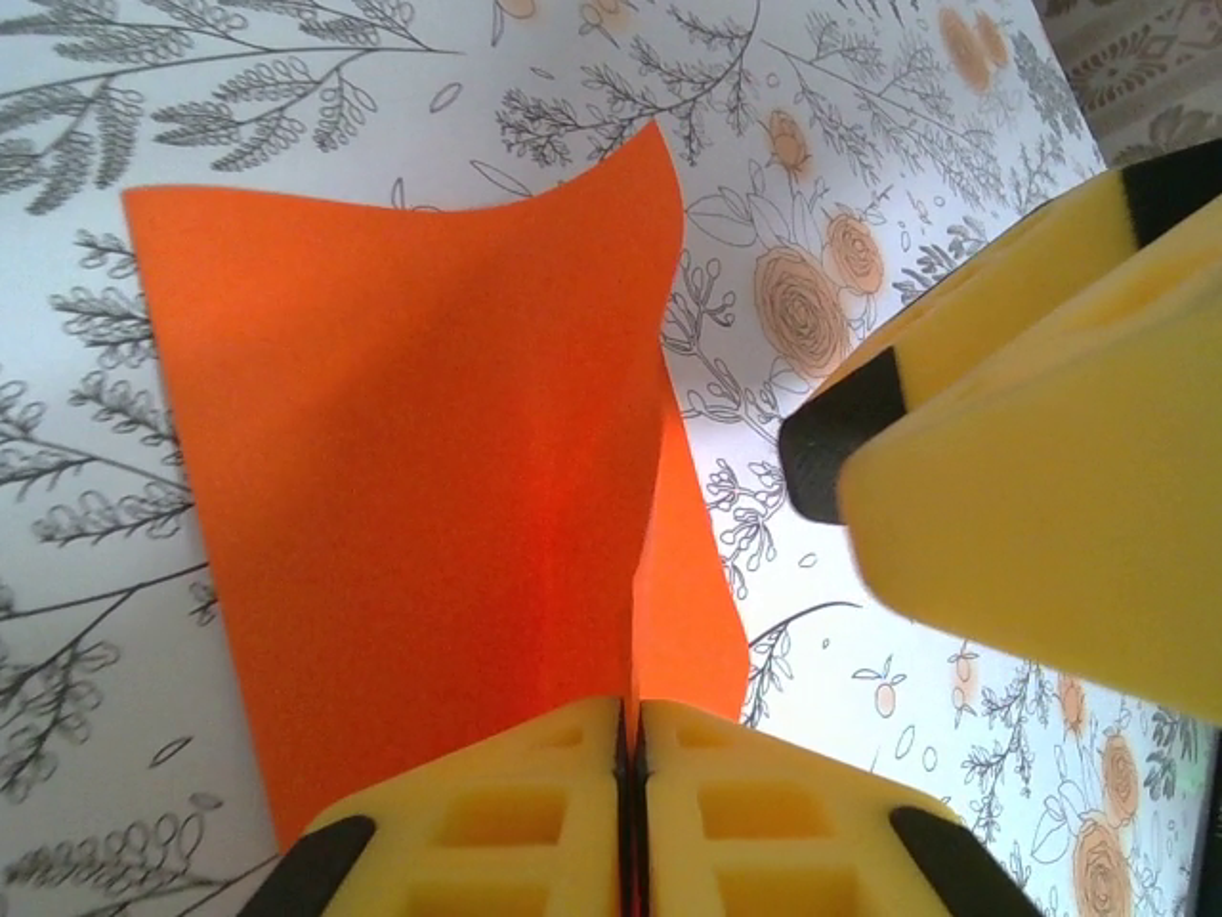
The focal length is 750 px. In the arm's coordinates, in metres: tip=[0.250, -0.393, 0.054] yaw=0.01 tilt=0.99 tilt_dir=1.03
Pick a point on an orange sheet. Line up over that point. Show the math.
Orange sheet: pixel (426, 415)
Where the gripper would land: (507, 732)
Error right in the image ≈ -0.018 m
Error up in the image ≈ 0.049 m
Image right, in the arm's axes = (cos(yaw), sin(yaw)) = (cos(0.01), sin(0.01)) = (1.000, 0.010)
Image up, in the arm's axes = (-sin(yaw), cos(yaw)) = (-0.010, 1.000)
Move = error right · image right + error up · image up = -0.018 · (1.000, 0.010) + 0.049 · (-0.010, 1.000) = (-0.018, 0.049) m
New position = tip + move = (0.250, -0.393) + (-0.018, 0.049) = (0.232, -0.344) m
Length of the move = √((-0.018)² + 0.049²) = 0.052 m
Lined up before the move (within 0.02 m)? 0.052 ≥ 0.02, so no
